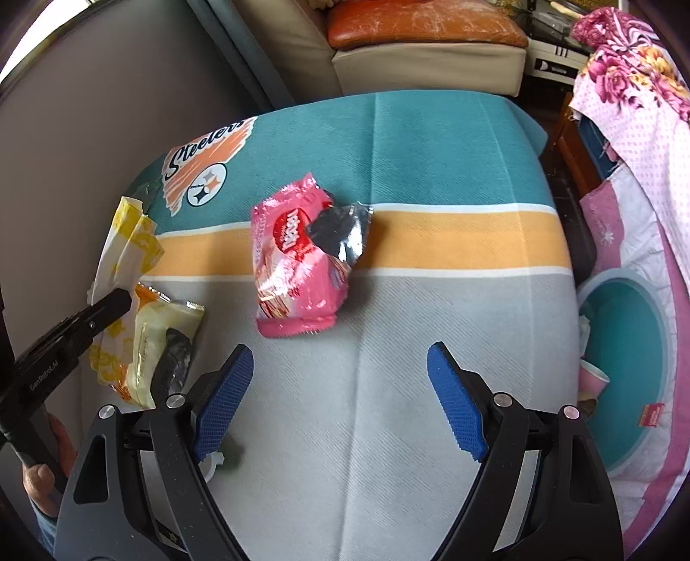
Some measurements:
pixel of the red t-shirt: Not found
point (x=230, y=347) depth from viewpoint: 19.5 centimeters
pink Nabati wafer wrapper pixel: (x=298, y=262)
